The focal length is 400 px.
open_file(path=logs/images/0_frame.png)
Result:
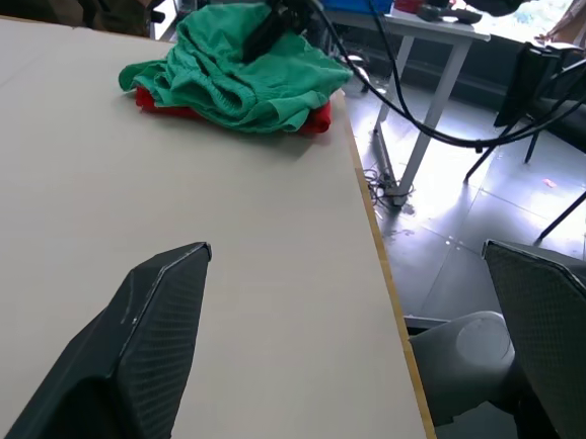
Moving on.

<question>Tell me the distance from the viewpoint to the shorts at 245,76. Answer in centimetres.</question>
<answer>45.6</answer>
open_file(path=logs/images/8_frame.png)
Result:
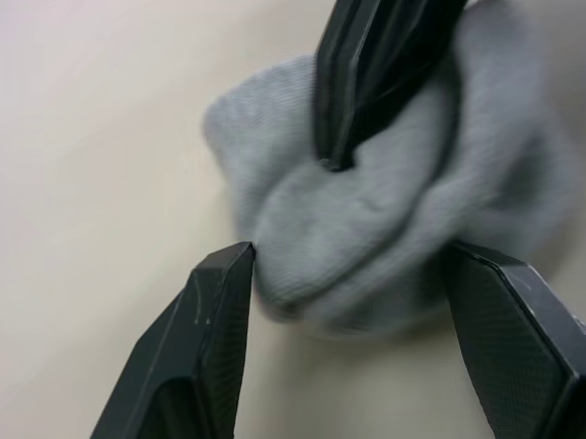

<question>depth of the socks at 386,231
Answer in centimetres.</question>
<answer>8.3</answer>
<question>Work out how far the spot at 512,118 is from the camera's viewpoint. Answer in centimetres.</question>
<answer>7.9</answer>
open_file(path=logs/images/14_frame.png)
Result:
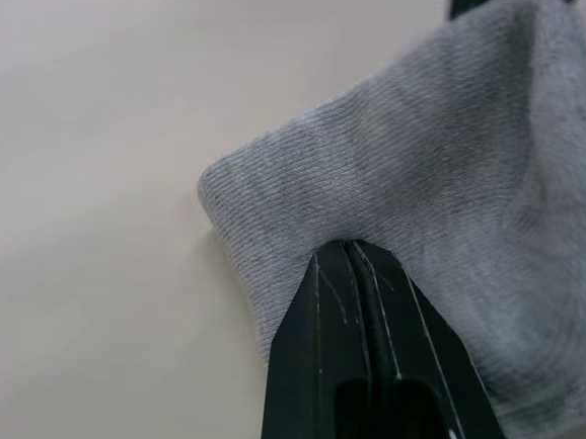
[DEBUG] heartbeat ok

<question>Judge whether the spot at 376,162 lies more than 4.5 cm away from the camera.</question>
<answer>yes</answer>
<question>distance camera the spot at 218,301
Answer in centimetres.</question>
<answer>10.2</answer>
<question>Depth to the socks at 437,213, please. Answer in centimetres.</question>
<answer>8.9</answer>
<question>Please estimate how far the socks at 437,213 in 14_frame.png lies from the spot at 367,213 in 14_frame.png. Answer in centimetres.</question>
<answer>1.6</answer>
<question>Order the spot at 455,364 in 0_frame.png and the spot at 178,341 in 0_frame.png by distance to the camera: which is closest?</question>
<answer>spot at 178,341 in 0_frame.png</answer>
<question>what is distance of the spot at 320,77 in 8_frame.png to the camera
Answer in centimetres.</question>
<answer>9.2</answer>
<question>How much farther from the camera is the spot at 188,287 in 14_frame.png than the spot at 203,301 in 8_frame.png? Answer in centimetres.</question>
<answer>3.6</answer>
